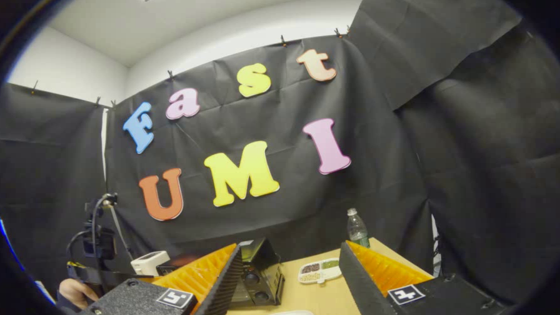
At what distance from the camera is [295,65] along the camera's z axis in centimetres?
120.8

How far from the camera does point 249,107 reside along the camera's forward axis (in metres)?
1.141

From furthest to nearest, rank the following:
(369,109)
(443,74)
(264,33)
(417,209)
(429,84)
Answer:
1. (264,33)
2. (369,109)
3. (417,209)
4. (429,84)
5. (443,74)

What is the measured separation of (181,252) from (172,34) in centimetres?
233.6

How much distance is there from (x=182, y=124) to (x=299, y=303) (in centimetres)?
119.0

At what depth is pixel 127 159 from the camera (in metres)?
1.069

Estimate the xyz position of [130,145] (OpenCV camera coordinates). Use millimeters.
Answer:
(-1018, -109, 1098)

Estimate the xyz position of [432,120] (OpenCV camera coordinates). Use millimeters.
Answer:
(690, -201, 710)

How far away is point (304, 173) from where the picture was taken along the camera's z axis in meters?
0.996

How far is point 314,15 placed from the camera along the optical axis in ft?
4.737

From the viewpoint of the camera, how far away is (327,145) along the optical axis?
39.91 inches

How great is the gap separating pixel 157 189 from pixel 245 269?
0.886 meters

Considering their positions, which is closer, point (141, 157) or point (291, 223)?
point (291, 223)

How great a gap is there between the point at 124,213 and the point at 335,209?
4.157 ft

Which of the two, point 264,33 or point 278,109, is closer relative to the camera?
point 278,109

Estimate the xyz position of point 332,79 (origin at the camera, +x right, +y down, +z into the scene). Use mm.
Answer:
(320, -561, 1147)

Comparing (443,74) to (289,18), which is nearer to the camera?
(443,74)

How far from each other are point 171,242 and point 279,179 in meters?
0.756

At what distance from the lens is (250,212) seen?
97.0 centimetres

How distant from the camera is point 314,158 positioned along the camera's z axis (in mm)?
1010

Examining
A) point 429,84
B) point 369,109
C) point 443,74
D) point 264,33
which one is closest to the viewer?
point 443,74

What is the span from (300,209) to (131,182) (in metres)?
1.069

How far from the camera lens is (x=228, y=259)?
4.77 inches
